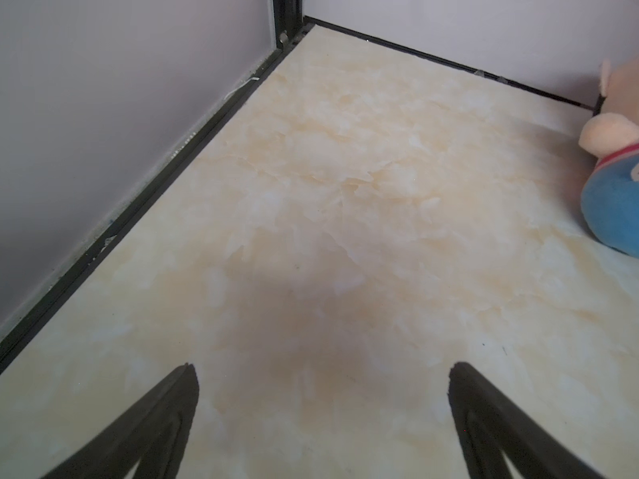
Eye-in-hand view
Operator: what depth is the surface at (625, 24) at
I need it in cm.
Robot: 25.7 centimeters
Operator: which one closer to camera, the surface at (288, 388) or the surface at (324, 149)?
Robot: The surface at (288, 388)
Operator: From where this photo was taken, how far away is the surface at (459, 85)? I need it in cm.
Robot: 29.2 centimeters
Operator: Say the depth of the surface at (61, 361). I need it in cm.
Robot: 15.3 centimeters
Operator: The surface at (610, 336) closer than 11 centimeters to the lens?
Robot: Nope
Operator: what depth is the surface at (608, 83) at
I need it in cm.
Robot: 21.8 centimeters
